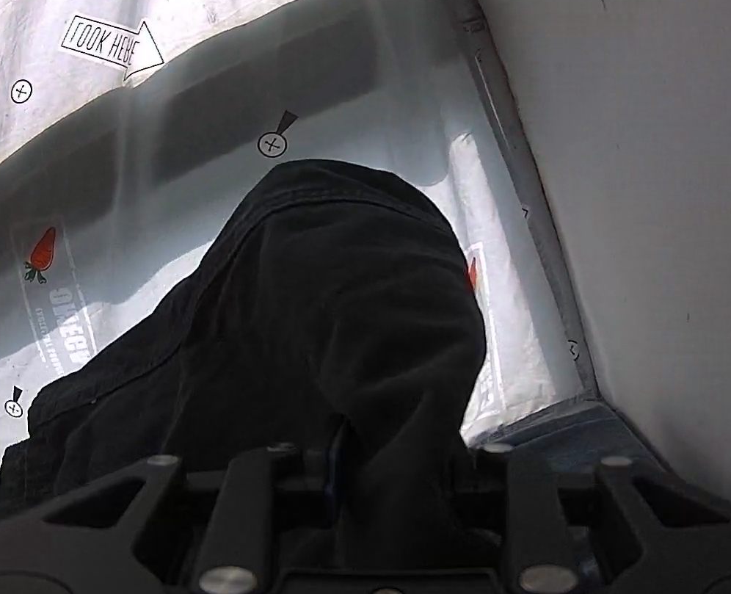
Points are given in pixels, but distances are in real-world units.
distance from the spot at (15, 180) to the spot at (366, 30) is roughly 41.9 cm
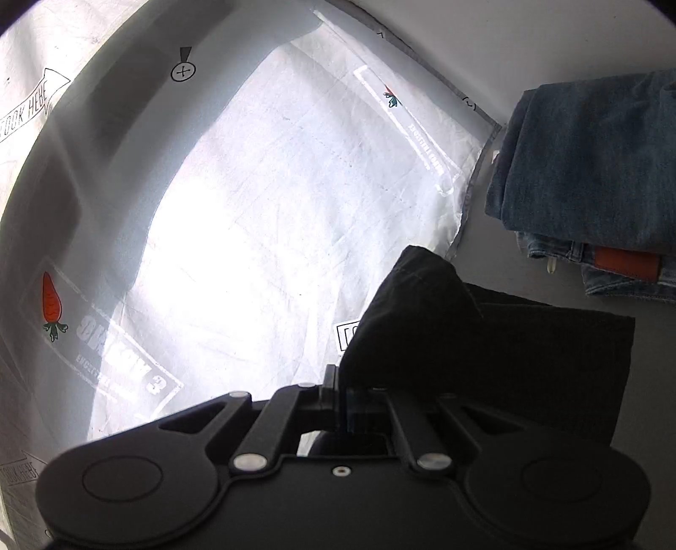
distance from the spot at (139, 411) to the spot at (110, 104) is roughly 34.9 cm
